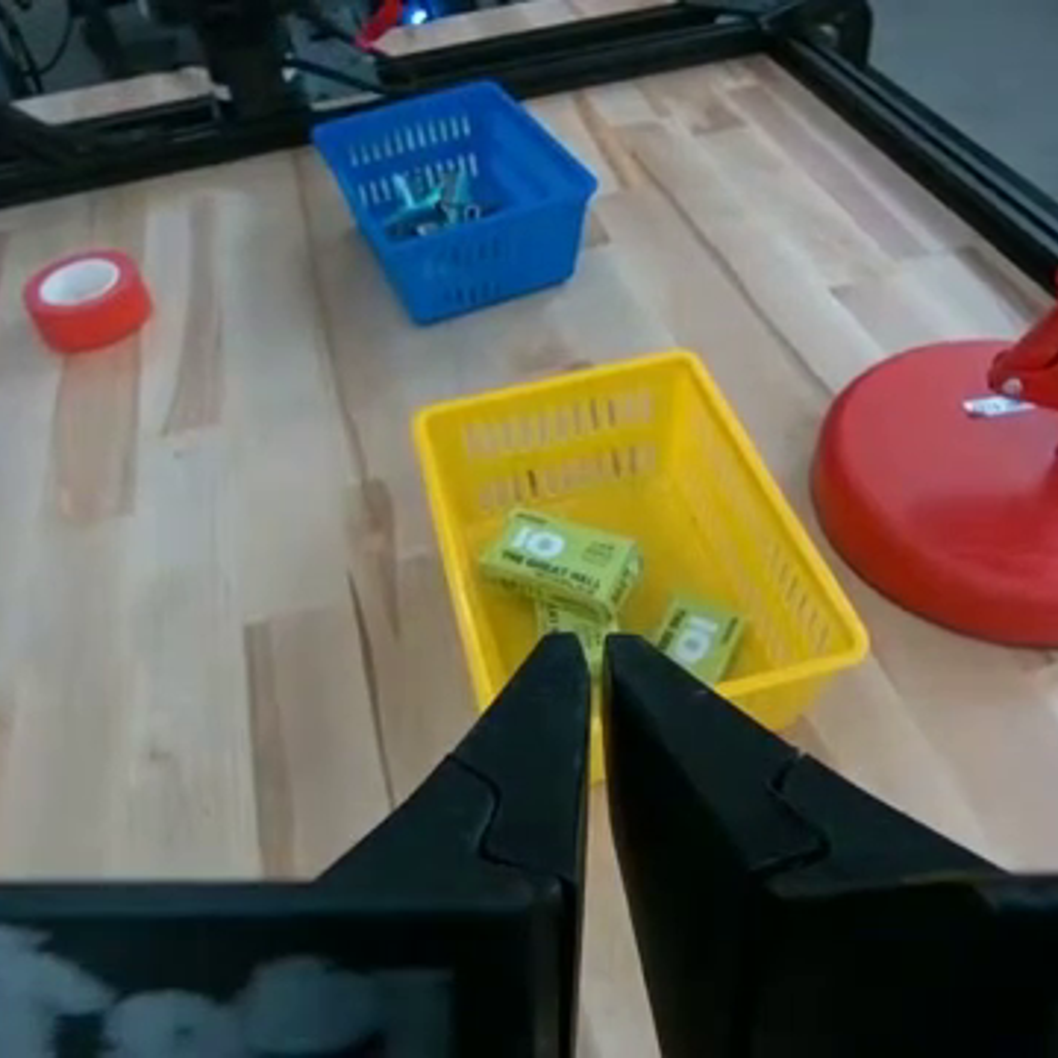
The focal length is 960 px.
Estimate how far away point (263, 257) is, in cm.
54.4
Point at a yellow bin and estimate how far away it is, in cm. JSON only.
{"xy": [471, 442], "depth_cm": 36.3}
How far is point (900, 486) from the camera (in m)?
0.349
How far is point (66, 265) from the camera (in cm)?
51.0
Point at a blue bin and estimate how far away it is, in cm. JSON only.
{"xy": [454, 189], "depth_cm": 55.8}
